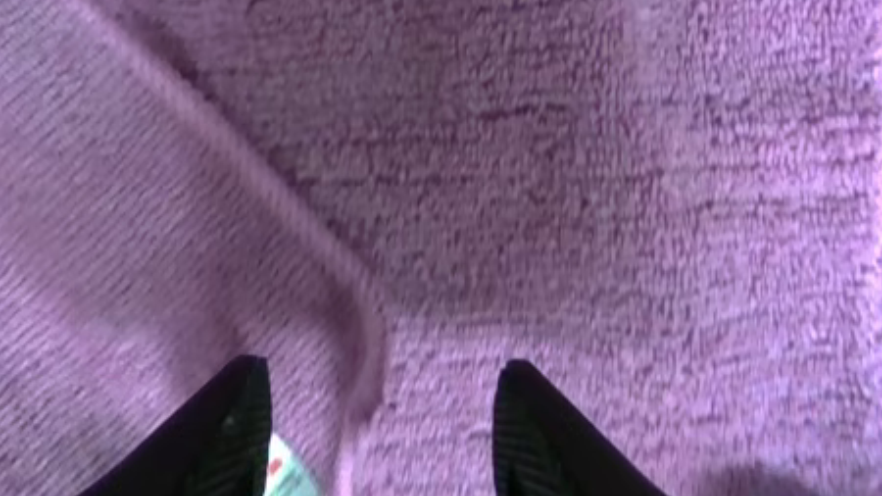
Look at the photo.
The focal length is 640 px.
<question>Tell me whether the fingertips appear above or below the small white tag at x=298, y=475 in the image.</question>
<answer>Above</answer>
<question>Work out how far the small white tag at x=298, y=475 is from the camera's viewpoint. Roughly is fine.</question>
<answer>Around 127 mm</answer>
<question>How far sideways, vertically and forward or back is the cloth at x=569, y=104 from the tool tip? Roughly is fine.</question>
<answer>Right: 36 mm, up: 30 mm and forward: 41 mm</answer>
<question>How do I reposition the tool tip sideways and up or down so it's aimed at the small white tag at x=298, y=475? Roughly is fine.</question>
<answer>Left: 15 mm and down: 40 mm</answer>
